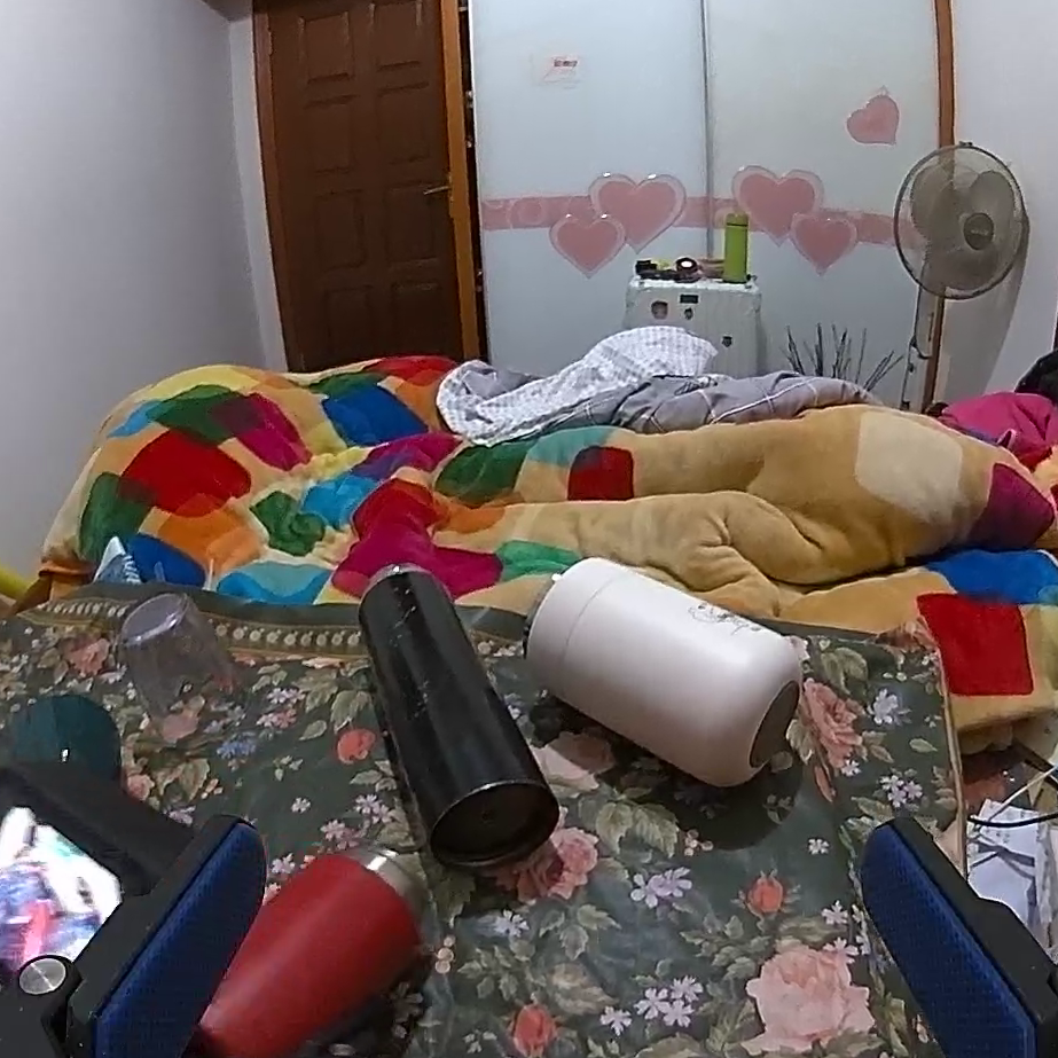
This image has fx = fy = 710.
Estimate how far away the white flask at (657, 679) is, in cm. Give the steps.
Real size: about 7.8 cm
Opposite edges: (630, 739), (696, 597)
Size in the image = sqrt((696 - 630)^2 + (739 - 597)^2) = 157 px
Depth = focal length * real size / size in the image = 710 * 7.8 / 157 = 35.3 cm
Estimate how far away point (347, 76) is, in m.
2.04
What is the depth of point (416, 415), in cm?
108.1
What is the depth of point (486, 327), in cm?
208.5
